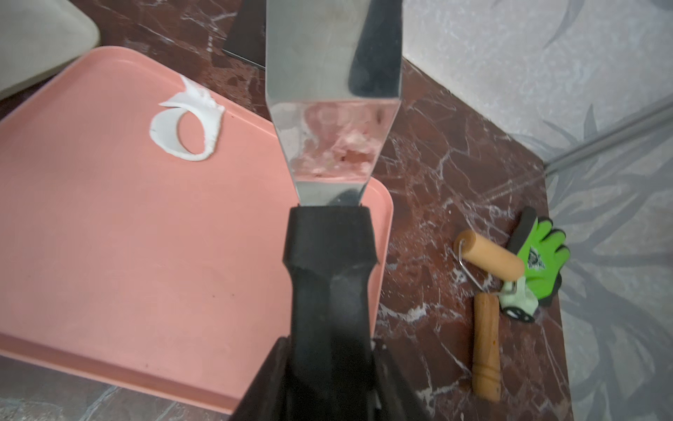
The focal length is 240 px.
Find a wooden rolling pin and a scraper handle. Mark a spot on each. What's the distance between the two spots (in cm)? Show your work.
Wooden rolling pin: at (482, 252), depth ~ 32.5 cm
Scraper handle: at (330, 249), depth ~ 7.7 cm
Offset in the image plane ~ 21.5 cm
Depth offset = 32.5 - 7.7 = 24.8 cm
Straight-line distance = sqrt(offset in the image plane**2 + depth offset**2) = sqrt(21.5**2 + 24.8**2) = 32.8 cm
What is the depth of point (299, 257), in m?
0.077
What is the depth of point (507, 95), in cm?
51.3
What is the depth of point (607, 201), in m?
0.466
